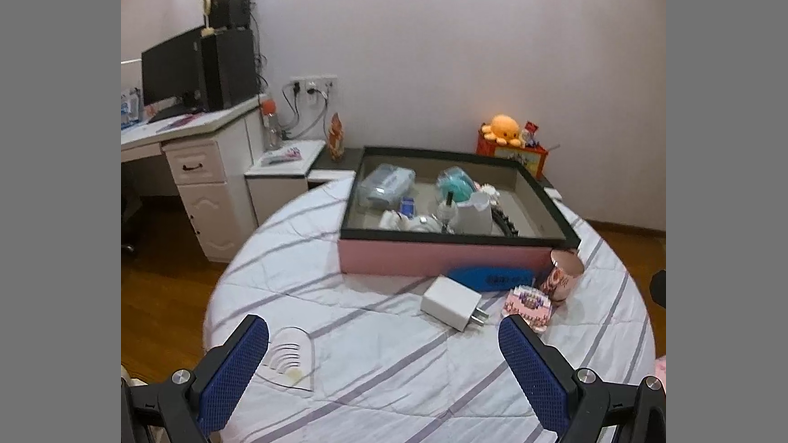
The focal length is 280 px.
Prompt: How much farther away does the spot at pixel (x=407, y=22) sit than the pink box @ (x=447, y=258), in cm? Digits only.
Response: 78.5

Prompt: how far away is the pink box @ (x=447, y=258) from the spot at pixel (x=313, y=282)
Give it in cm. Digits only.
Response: 14.5

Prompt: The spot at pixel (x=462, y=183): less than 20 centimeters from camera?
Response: no

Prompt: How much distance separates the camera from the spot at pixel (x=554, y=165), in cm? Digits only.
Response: 146.2

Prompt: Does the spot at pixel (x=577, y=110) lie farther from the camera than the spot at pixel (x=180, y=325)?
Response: yes

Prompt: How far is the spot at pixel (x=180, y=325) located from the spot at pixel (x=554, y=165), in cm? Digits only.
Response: 215.5

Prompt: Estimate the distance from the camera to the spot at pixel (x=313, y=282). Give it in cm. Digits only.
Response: 28.4

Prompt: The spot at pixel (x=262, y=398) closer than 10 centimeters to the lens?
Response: no

